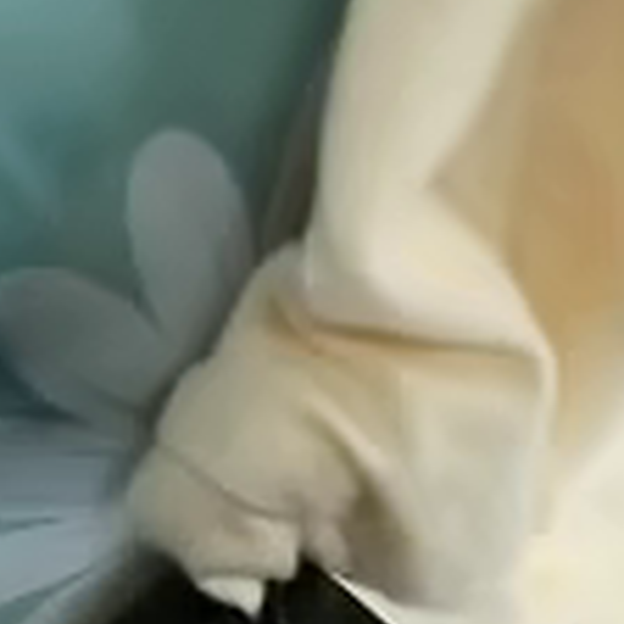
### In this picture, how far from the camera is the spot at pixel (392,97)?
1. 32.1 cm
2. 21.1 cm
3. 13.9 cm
3

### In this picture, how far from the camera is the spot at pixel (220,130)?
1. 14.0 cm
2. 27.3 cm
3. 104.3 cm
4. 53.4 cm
1

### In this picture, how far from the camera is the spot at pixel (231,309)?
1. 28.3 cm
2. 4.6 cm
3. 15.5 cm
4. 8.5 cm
3

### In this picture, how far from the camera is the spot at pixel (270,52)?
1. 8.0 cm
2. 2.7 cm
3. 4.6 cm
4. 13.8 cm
4

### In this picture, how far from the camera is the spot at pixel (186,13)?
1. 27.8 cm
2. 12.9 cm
2

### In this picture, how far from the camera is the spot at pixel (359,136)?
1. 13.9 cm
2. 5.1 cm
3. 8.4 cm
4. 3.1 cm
1

